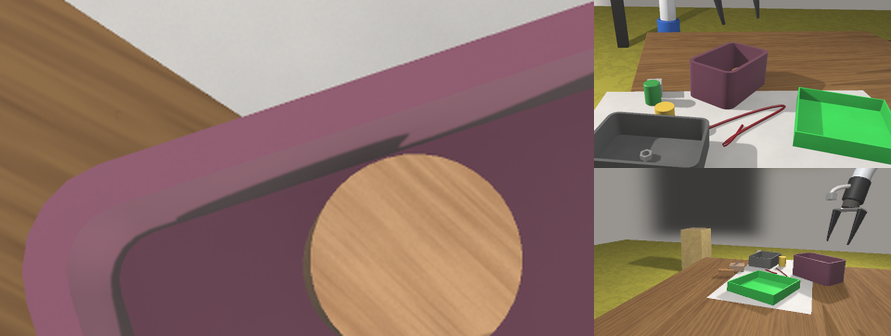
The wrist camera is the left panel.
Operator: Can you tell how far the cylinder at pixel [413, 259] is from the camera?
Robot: 24.3 cm
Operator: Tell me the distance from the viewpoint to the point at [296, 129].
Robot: 20.9 cm
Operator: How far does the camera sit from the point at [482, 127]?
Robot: 29.0 cm
